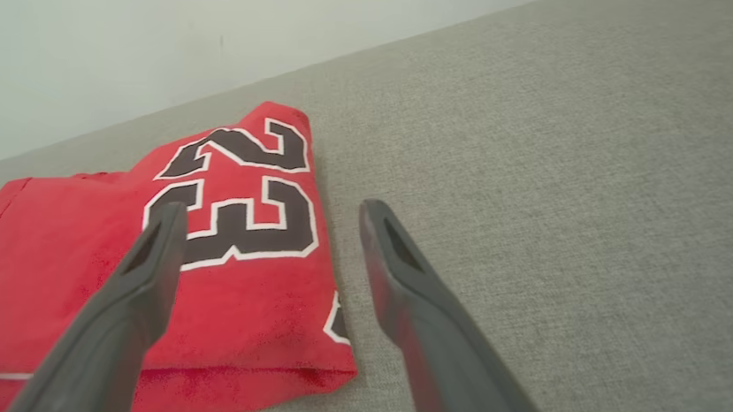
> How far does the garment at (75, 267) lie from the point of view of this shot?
18.8 centimeters.
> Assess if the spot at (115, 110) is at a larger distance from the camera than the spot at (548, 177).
Yes.
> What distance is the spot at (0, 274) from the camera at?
19.2 centimeters.
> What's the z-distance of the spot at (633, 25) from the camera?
32.2 centimeters.
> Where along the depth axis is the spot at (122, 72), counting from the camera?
62.4 centimeters.
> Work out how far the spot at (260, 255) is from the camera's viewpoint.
17.7 centimeters.
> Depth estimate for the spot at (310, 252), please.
18.6 centimeters.
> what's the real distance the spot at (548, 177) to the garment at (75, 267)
23.2 centimeters.
